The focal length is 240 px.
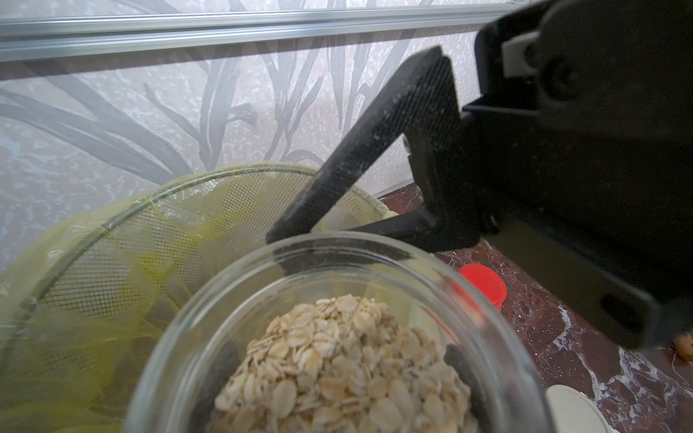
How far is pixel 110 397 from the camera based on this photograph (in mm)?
182

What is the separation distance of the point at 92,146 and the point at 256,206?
0.258 m

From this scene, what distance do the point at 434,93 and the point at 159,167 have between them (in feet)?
1.502

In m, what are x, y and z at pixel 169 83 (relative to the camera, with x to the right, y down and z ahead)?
(-0.248, -0.175, 0.342)

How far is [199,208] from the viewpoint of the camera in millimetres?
257

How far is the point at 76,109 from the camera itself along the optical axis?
30.7 cm

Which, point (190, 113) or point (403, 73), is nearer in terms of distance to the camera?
point (403, 73)

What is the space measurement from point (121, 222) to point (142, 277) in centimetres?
5.4

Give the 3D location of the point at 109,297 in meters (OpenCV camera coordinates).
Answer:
(-0.195, 0.064, 0.200)

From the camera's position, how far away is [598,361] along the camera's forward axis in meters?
0.402

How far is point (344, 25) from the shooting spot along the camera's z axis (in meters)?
0.390

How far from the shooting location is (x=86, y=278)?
0.609 ft

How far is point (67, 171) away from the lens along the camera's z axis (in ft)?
1.093

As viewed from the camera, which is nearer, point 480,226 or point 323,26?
point 480,226

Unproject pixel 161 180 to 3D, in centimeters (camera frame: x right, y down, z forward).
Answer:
(-30.5, -5.4, 40.4)

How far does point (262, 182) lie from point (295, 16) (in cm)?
24.3

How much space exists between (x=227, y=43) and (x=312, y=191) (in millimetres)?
391

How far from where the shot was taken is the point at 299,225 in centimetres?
8.3

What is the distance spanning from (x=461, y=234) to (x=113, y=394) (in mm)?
270

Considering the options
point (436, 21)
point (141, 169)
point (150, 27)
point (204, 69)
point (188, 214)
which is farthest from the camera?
point (436, 21)

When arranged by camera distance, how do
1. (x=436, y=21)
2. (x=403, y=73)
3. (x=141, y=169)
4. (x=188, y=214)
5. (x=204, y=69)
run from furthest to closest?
(x=436, y=21), (x=141, y=169), (x=204, y=69), (x=188, y=214), (x=403, y=73)

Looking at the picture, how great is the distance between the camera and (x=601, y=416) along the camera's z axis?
335 millimetres
